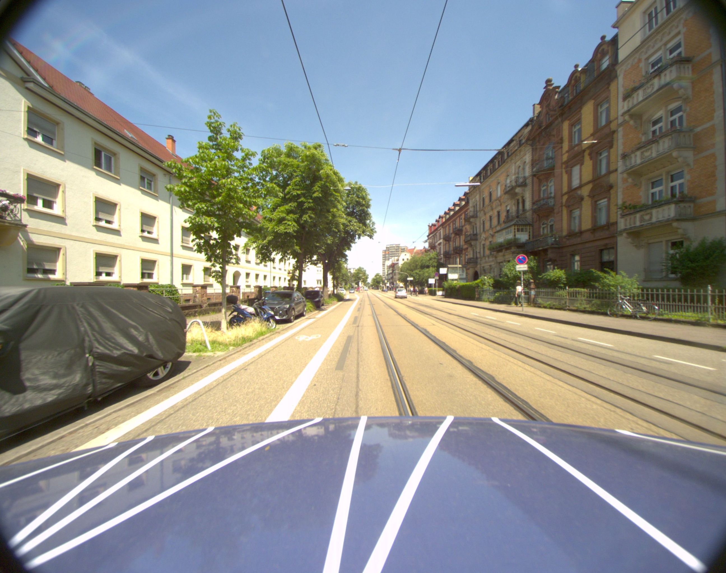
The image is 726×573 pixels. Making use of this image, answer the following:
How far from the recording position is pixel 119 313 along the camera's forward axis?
12.7ft

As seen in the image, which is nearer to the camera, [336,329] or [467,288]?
[336,329]

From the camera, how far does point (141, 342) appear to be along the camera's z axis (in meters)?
4.00

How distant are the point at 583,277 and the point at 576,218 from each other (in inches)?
342

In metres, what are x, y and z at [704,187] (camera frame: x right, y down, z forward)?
(17.45, -5.21, 13.09)

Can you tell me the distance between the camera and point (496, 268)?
30.4 m

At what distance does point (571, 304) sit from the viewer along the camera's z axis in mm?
14591

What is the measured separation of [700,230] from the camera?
13266 millimetres

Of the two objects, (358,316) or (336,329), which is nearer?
(336,329)

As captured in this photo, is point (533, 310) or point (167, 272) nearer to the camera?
point (533, 310)

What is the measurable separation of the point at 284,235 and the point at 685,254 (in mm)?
21709

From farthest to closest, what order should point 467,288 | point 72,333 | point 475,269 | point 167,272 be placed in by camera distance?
point 475,269 → point 467,288 → point 167,272 → point 72,333

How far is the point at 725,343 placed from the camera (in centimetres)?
673

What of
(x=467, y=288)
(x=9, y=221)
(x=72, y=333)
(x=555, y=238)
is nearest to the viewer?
(x=72, y=333)

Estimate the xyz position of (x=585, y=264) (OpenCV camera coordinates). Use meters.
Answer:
(17.68, -1.96, 20.41)

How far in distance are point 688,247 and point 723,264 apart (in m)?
1.49

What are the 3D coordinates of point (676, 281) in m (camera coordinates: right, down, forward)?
(17.54, -0.47, 14.33)

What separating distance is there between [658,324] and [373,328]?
35.0 feet

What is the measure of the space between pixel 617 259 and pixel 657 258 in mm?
2205

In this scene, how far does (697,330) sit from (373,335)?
416 inches

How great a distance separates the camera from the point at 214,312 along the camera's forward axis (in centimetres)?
1402

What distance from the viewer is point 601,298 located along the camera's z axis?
570 inches

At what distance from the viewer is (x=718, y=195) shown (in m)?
12.6
